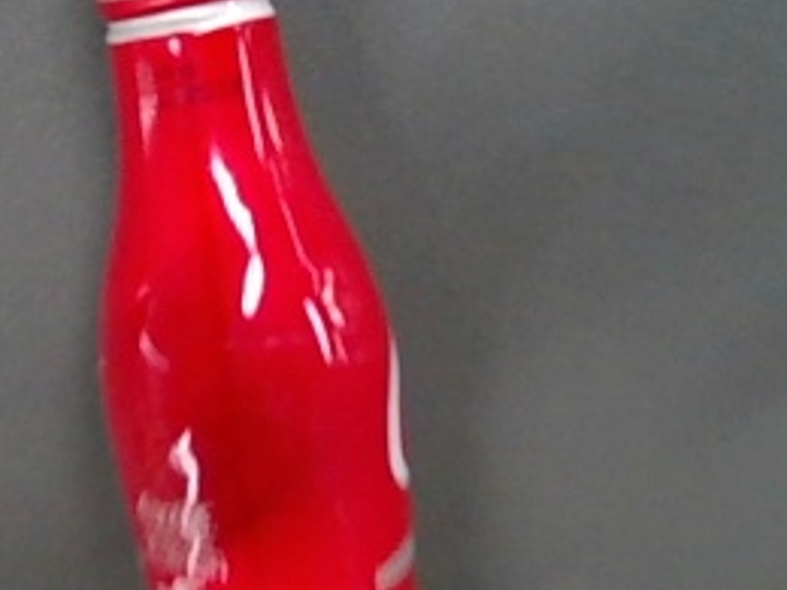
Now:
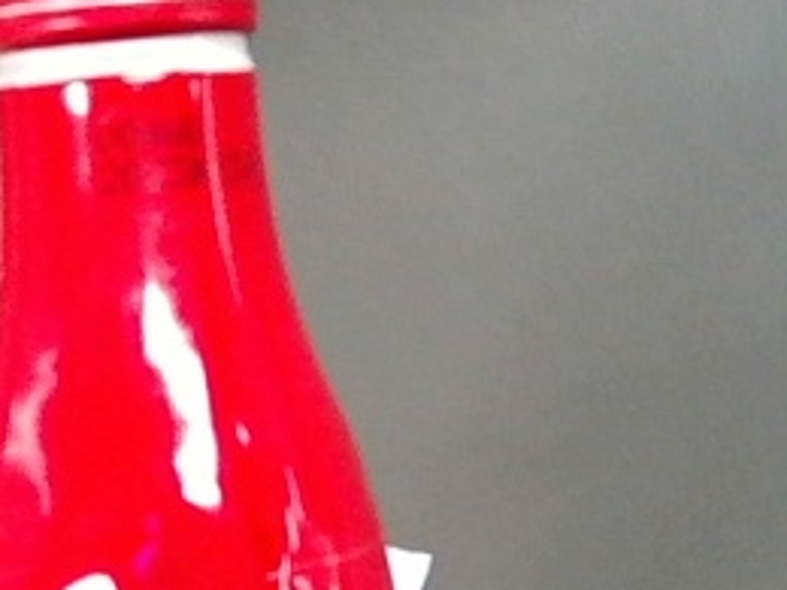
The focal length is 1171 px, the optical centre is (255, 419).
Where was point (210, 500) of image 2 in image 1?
moved
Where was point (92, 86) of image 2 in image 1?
moved
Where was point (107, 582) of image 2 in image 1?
moved
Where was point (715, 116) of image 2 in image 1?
out of view
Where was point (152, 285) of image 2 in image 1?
moved
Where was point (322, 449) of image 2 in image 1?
moved
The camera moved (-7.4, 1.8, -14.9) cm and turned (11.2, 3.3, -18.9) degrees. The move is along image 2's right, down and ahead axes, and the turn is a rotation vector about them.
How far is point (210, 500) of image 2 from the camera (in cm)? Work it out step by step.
Same point in image 1: it moved, so can't triangulate
Estimated depth ≈ 11.1 cm
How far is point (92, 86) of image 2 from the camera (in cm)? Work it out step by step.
Same point in image 1: it moved, so can't triangulate
Estimated depth ≈ 11.0 cm
